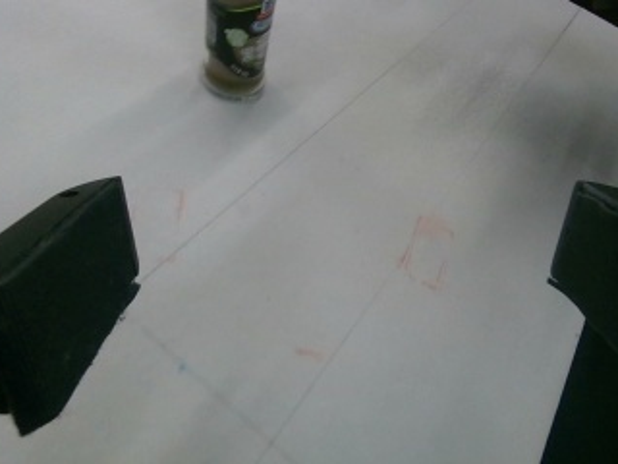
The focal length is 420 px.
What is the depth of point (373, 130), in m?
0.29
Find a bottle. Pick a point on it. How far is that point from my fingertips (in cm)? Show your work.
Where the fingertips would meet: pixel (337, 214), depth ≈ 10.8 cm
Bottle: pixel (238, 55), depth ≈ 24.4 cm
Ahead = object depth - fingertip depth = 24.4 - 10.8 = 13.6 cm
Right of the fingertips ≈ -5.2 cm
Down from the fingertips ≈ -9.9 cm
Straight-line distance = √(ahead² + right² + down²) = √(13.6² + (-5.2)² + (-9.9)²) = 17.6 cm
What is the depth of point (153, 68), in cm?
26.8
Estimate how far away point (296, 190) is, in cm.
24.5
